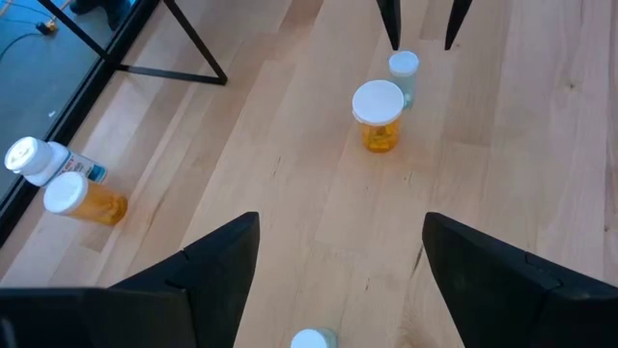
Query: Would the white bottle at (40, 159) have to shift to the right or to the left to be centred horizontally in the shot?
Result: right
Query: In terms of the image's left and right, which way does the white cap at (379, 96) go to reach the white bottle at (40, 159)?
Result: left
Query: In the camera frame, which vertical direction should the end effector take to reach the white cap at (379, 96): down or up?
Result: up
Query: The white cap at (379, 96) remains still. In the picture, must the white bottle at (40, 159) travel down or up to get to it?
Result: up
